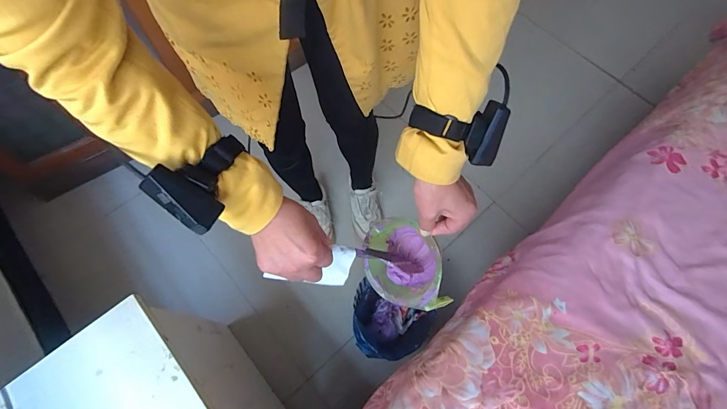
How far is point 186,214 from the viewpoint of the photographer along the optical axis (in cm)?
31.5

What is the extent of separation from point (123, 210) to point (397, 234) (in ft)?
3.260

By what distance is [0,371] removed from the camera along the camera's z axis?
25.87 inches

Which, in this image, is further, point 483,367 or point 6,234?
point 6,234

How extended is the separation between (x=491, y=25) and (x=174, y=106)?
30.2cm

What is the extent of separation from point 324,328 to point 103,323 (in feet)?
1.946

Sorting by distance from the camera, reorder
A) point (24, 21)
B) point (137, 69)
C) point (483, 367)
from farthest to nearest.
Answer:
point (483, 367), point (137, 69), point (24, 21)

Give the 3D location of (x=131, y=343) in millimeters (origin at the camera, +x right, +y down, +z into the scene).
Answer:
(-346, 207, 517)

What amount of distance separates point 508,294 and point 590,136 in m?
1.036

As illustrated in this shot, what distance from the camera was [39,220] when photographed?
106.3 centimetres

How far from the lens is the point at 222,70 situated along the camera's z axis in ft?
1.800

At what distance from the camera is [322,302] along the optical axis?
1.038 metres

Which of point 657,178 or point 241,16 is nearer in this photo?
point 241,16

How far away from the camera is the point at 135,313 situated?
52.8 centimetres

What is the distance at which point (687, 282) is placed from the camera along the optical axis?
66.6 cm

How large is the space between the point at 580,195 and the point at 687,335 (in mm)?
372

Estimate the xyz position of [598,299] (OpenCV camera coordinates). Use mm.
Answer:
(443, 179, 655)

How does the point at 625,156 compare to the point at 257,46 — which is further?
the point at 625,156

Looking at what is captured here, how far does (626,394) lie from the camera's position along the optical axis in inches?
23.07

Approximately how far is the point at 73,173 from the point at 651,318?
1.569m

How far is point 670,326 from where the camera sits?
633 mm

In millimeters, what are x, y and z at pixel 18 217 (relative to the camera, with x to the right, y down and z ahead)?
(-1051, 41, 1058)

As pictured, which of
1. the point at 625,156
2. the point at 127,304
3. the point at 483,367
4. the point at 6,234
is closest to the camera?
the point at 127,304
